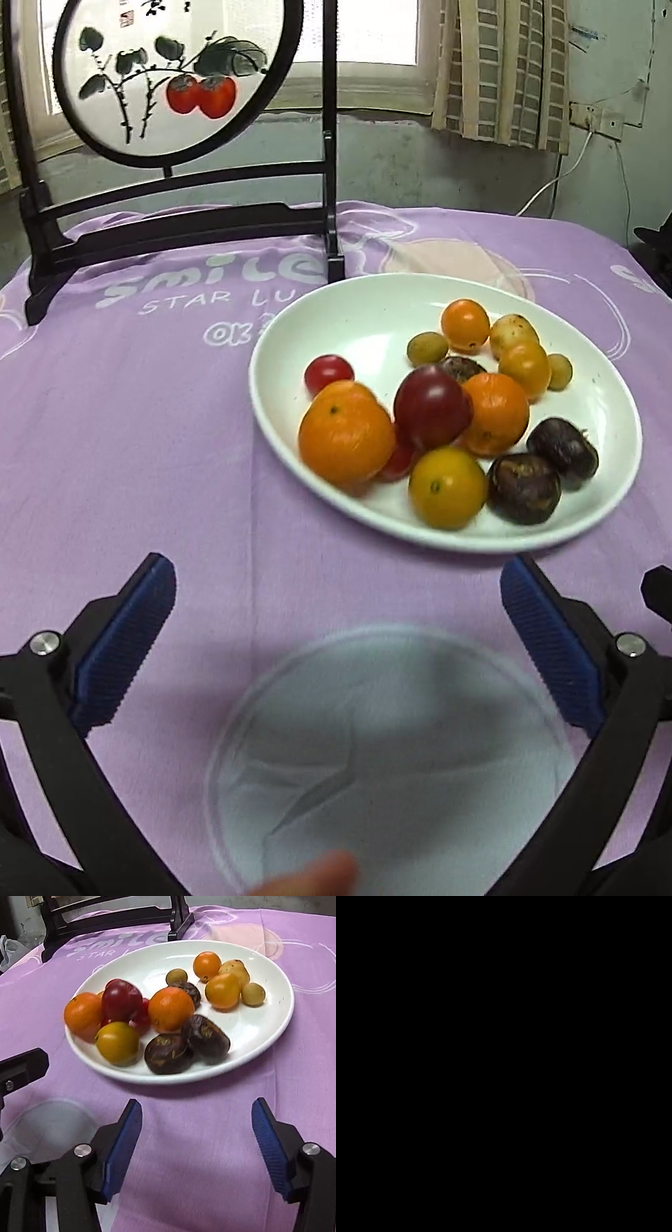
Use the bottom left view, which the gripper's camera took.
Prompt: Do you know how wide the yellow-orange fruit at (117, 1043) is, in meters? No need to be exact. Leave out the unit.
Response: 0.04

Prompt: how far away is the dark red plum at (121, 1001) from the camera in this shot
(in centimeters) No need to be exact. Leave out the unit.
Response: 20

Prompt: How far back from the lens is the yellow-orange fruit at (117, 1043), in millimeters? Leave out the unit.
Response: 193

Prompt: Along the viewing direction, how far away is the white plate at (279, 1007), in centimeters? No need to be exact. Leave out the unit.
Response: 24

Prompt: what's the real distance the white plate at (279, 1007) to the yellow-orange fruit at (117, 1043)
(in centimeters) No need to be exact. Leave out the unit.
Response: 16

